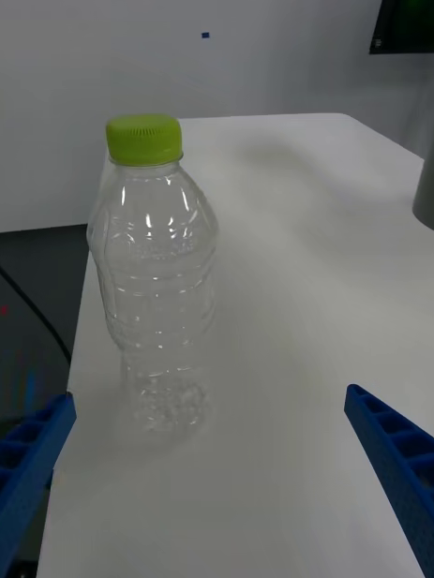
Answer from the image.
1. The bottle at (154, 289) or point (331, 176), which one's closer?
the bottle at (154, 289)
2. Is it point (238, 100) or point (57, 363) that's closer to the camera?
point (57, 363)
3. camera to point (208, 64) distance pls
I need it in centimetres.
157.9 cm
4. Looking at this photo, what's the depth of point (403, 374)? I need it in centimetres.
30.8 cm
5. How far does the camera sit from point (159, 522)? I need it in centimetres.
21.2 cm
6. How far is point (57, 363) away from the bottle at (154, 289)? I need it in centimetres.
120.3 cm
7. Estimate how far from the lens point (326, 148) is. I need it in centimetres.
75.0 cm
